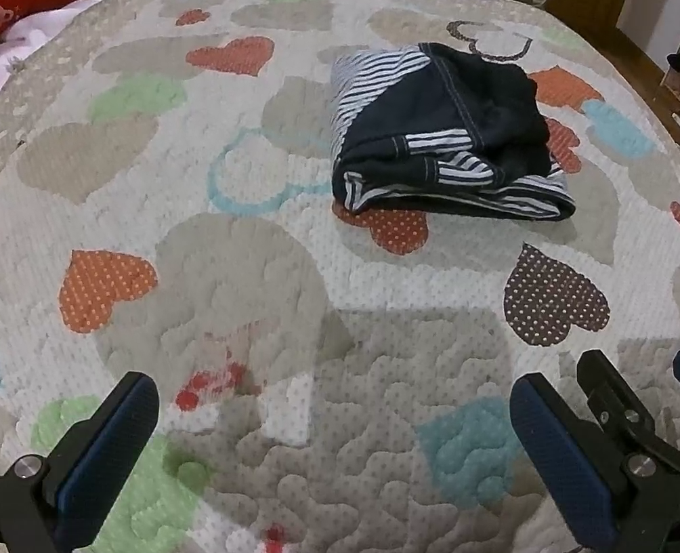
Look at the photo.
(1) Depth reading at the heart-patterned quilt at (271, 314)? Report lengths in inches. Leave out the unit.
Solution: 8
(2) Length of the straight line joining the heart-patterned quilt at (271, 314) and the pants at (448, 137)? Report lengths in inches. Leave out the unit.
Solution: 6
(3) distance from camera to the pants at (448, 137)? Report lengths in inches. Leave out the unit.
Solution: 9
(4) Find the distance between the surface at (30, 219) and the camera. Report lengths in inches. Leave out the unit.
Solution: 9
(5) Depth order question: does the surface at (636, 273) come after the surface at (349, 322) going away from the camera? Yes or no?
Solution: Yes
